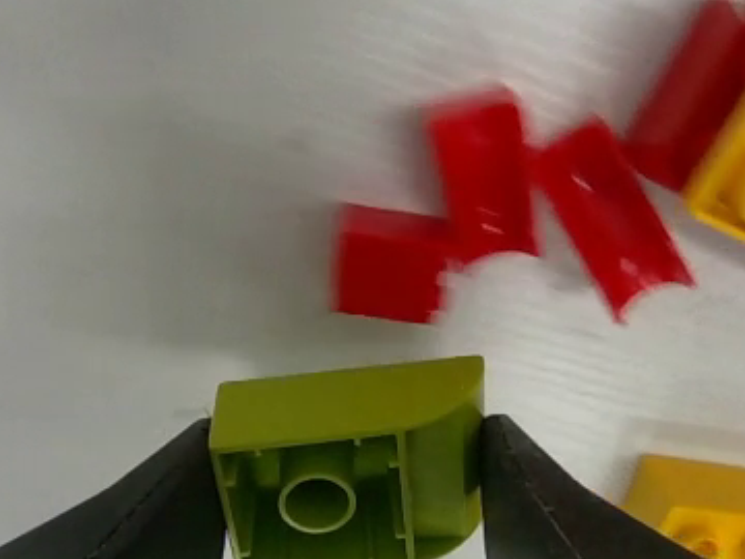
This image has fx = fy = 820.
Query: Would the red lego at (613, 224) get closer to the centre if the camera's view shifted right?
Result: yes
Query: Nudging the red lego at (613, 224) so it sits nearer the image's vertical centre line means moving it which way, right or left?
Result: left
